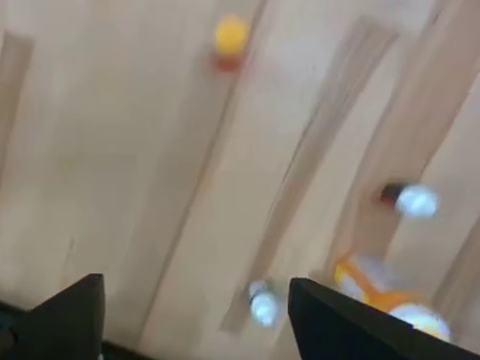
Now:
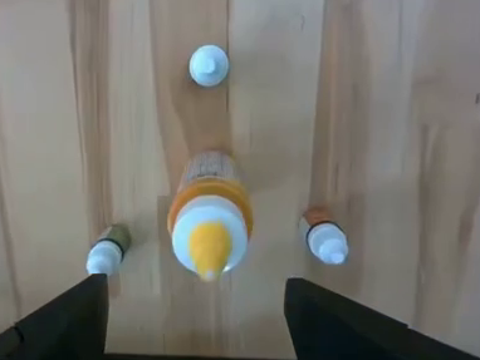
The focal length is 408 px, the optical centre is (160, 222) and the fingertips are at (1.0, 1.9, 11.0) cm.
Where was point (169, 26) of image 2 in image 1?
[380, 155]
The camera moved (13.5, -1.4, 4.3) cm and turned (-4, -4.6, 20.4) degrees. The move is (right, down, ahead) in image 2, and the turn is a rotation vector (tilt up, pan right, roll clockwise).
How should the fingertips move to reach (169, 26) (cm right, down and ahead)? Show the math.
Same point in image 1: (380, 155)
Lens distortion: small
Corrected for the turn = (380, 155) rotated by (4, 4.6, -20.4) degrees = (383, 38)
Shift in x = 383 - 169 = 214 px
Pixels from centre = 383 - 160 = 223 px
Depth = (focal length * move right - pixels from centre * move ahead) / shift = (408 * 13.5 - 223 * 4.3) / 214 = (5508 - 958.9) / 214 = 4549.1 / 214 = 21.3 cm
Right of the camera = (x - centre x) * depth / focal length = (169 - 160) * 21.3 / 408 = 0.5 cm
Down from the camera = (y - centre y) * depth / focal length = (26 - 222) * 21.3 / 408 = -10.2 cm
Offset = (right, down, depth) - fingertips = (0.5, -10.2, 21.3) - (1.0, 1.9, 11.0) = (-0.5, -12.1, 10.3) cm
If I closed now, would that point be between the fingertips? no
